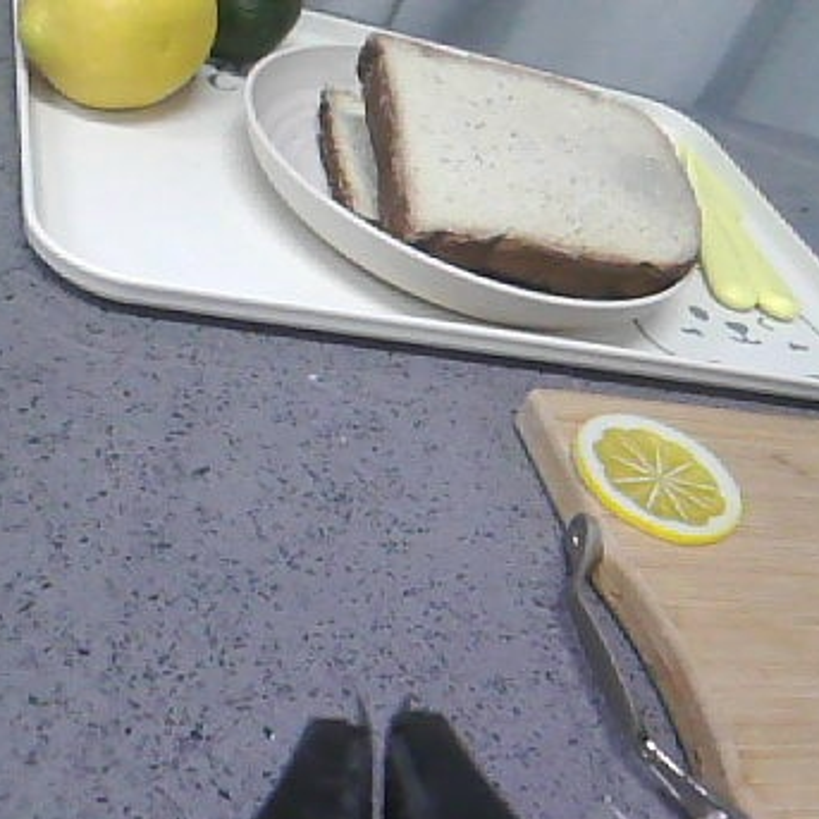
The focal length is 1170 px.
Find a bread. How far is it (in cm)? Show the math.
Location: (528, 177)
Opposite edges: (370, 138), (697, 219)
Span in the image = √((697 - 370)² + (219 - 138)²) = 337 px
Actual span ≈ 13.8 cm
Depth = focal length · actual span / span in the image = 1170 · 13.8 / 337 = 47.9 cm
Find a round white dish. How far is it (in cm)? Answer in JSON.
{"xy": [285, 84], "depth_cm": 50.9}
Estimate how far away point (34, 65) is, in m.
0.456
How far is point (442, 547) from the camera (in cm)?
35.0
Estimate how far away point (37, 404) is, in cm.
33.8
